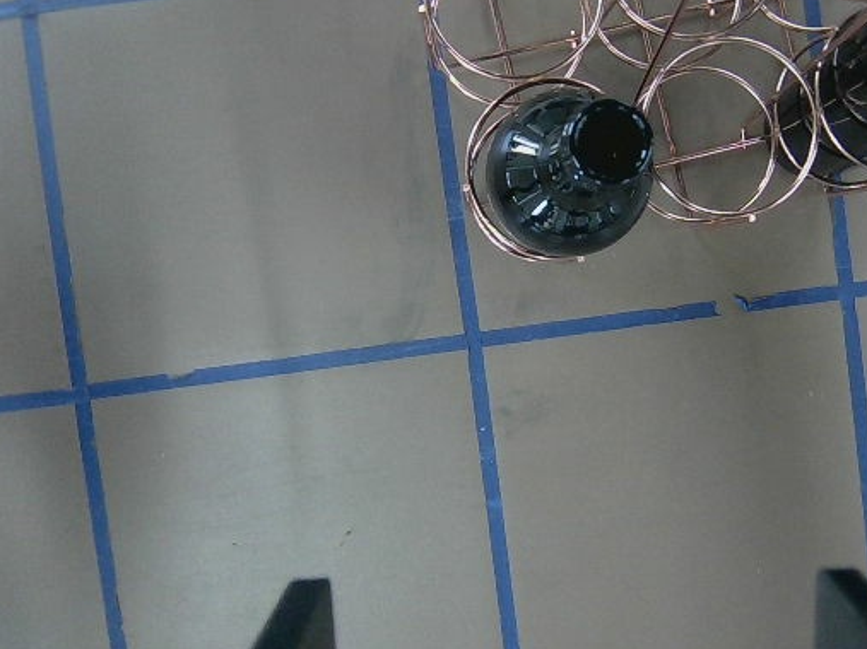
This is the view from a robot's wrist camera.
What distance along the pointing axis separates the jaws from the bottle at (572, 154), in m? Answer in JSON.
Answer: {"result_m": 0.091}
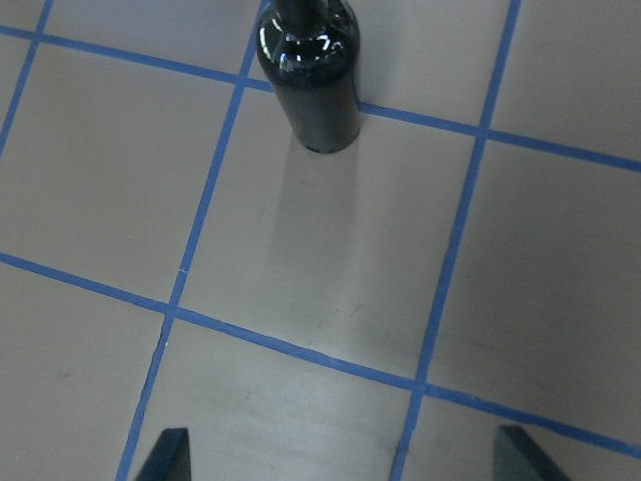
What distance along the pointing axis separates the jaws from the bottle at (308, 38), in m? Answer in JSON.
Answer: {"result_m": 0.173}
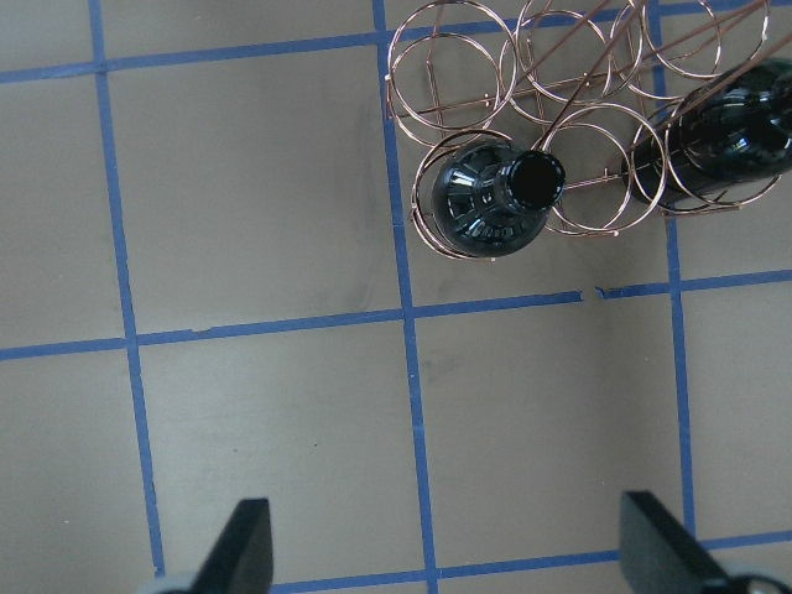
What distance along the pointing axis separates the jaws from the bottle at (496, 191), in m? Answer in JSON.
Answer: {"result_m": 0.122}
